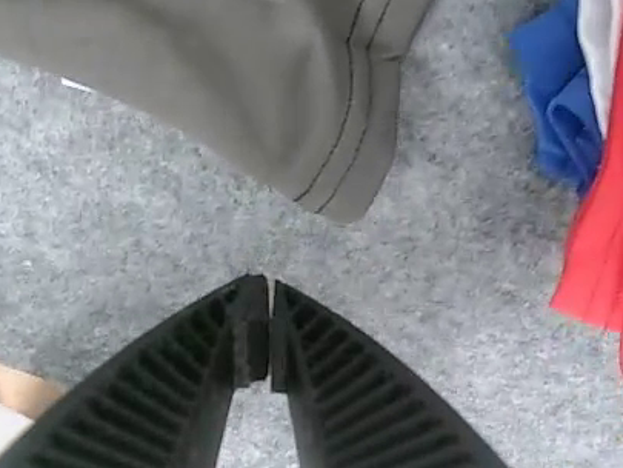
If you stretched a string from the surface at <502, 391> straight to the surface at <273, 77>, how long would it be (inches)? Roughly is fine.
Roughly 6 inches.
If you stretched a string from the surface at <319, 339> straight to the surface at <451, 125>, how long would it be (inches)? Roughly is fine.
Roughly 5 inches.
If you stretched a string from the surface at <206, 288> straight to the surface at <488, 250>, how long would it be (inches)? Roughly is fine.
Roughly 4 inches.
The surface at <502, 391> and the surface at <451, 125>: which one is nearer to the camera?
The surface at <451, 125>.
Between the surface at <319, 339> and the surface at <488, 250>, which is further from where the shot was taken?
The surface at <488, 250>.
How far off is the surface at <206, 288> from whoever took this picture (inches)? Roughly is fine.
Roughly 10 inches.
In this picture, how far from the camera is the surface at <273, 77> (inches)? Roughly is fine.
Roughly 8 inches.
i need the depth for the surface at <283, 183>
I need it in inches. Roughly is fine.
Roughly 9 inches.
